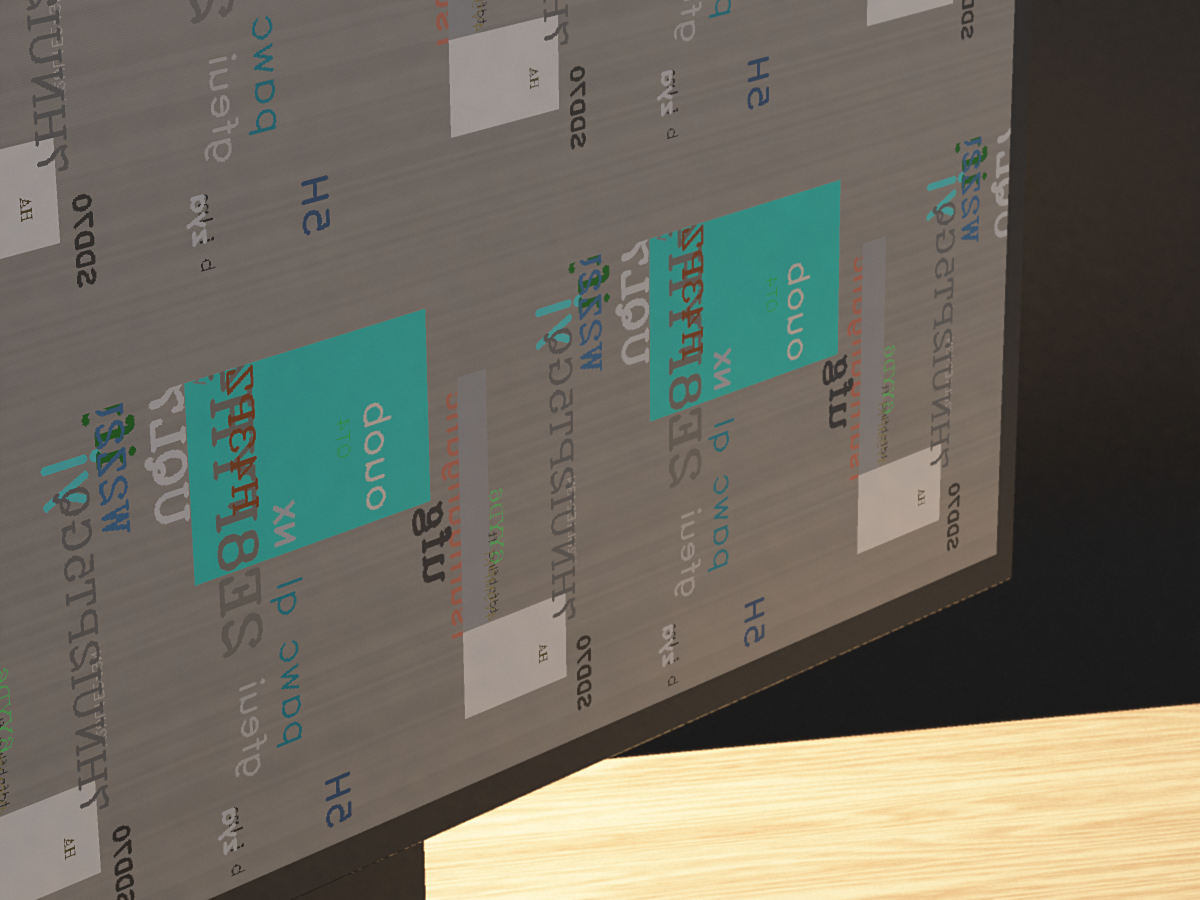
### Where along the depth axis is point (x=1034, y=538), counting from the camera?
~159.8 centimeters

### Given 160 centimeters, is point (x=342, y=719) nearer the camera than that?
yes

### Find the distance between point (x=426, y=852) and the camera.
~126.3 centimeters

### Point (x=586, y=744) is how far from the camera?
~101.5 centimeters

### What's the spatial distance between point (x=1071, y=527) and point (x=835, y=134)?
~60.3 centimeters

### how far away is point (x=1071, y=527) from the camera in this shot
~160.0 centimeters

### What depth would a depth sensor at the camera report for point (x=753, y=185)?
~100.8 centimeters

